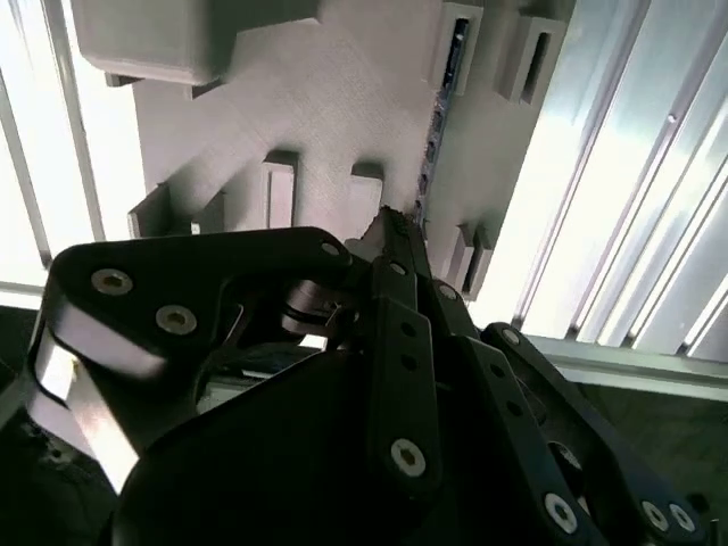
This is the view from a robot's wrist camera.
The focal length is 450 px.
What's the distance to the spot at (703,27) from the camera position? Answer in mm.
207 mm

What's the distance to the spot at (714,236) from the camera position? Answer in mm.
260 mm

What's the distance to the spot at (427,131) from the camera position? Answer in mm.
233 mm

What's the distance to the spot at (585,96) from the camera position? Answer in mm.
225 mm

